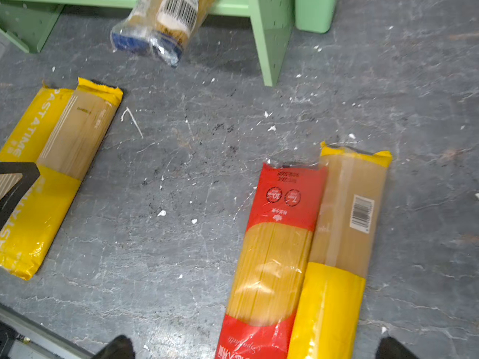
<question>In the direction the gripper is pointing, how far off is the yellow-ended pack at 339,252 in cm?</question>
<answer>In the gripper's forward direction, the gap from the tips to the yellow-ended pack at 339,252 measures 16.1 centimeters.</answer>
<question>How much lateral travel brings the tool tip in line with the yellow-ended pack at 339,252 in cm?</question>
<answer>The off-center distance of the yellow-ended pack at 339,252 from the gripper centerline is 8.7 centimeters to the right.</answer>
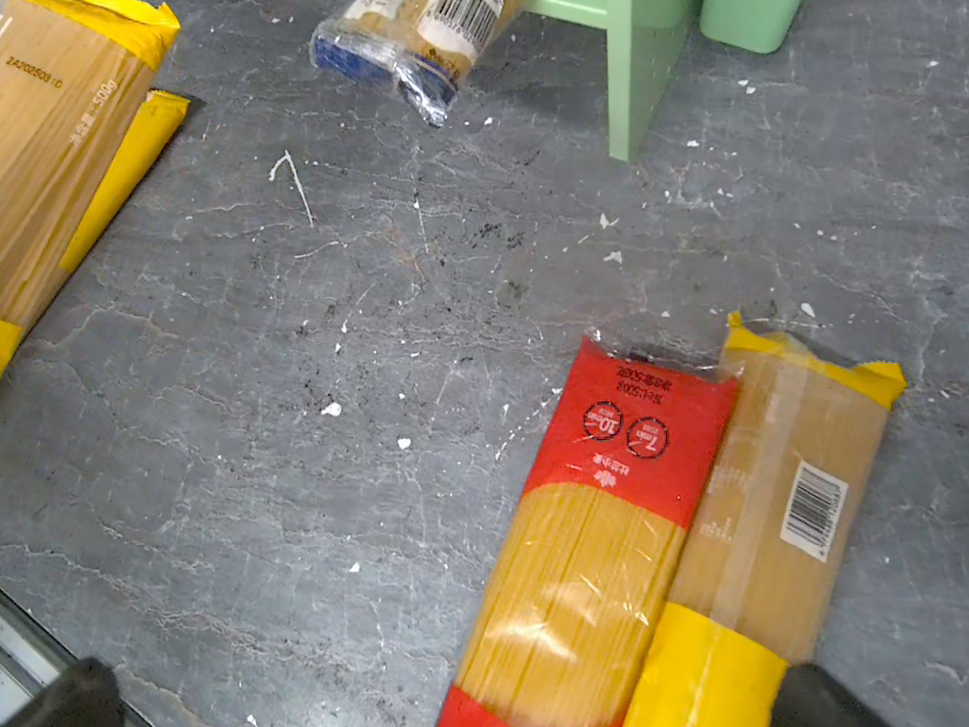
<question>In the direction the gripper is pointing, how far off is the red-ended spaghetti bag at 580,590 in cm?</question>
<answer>In the gripper's forward direction, the gap from the tips to the red-ended spaghetti bag at 580,590 measures 17.2 centimeters.</answer>
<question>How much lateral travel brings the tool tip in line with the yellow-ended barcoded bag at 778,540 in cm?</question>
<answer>The off-center distance of the yellow-ended barcoded bag at 778,540 from the gripper centerline is 15.0 centimeters to the right.</answer>
